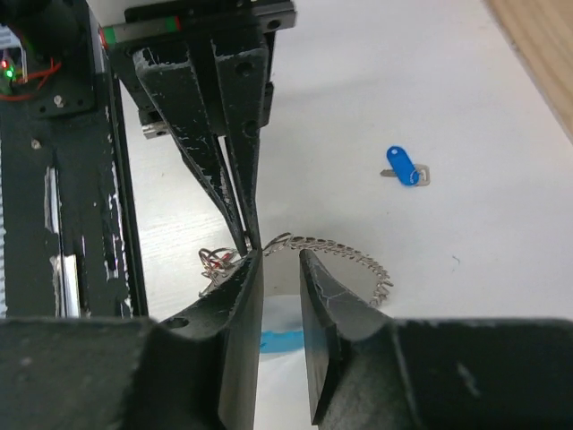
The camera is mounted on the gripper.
How far is the blue tag @ <403, 166> beyond where the jaws currently end, along the gripper axis? Report lengths in millimeters.
194 mm
what sideways move puts the gripper in line with the silver key @ <423, 169>? Report lengths in millimeters.
Right by 150 mm
How big is the sideways gap from the hand to the blue tag @ <403, 166>, and which way? Report lengths in millimeters.
Right by 127 mm
Looking down the gripper's axis, how far ahead of the tips is the silver key @ <423, 169>? Report lengths in millimeters.
194 mm
